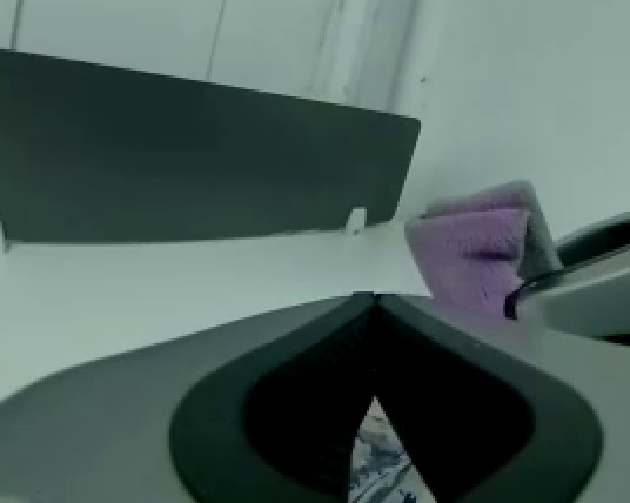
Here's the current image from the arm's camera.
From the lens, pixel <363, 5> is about 49.7 cm away.
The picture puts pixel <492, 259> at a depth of 14.2 cm.
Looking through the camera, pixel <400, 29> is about 66.3 cm away.
